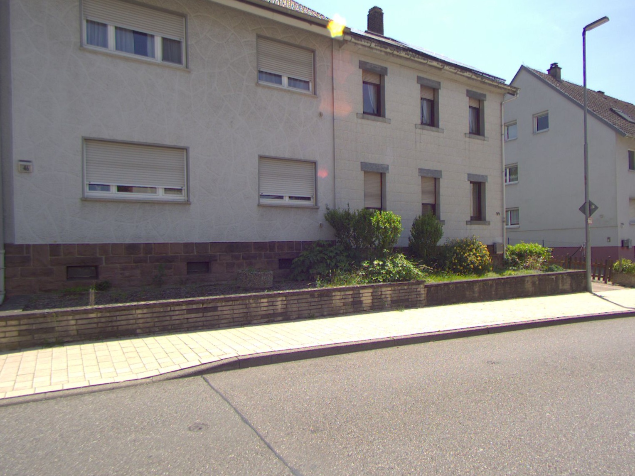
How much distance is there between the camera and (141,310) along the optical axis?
6.10 meters

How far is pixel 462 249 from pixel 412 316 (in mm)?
4917

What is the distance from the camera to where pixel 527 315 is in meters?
7.91

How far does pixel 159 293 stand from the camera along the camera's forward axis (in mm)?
7826

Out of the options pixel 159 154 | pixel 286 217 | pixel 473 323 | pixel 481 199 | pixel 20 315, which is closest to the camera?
pixel 20 315

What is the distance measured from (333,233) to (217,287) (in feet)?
14.7

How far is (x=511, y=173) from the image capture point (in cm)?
2686

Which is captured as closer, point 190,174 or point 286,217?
point 190,174

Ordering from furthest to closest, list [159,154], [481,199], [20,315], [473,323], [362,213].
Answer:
1. [481,199]
2. [362,213]
3. [159,154]
4. [473,323]
5. [20,315]

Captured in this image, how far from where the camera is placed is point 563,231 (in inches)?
937

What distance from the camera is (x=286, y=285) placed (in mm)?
8661

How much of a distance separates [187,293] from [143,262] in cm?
220

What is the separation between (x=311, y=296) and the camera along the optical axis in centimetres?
784

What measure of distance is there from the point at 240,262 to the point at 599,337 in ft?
24.8

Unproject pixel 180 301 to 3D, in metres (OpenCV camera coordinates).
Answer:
(-2.19, 0.98, 6.46)

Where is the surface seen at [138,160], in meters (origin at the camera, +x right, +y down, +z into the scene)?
(-4.09, -1.69, 9.28)

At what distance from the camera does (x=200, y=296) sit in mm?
6671

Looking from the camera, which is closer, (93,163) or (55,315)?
(55,315)

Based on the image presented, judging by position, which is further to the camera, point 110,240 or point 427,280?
point 427,280

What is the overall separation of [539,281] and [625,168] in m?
15.2

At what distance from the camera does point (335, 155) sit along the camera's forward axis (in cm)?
1203

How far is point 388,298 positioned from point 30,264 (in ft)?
24.1

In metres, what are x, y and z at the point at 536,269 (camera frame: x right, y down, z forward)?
(6.51, 0.90, 12.30)
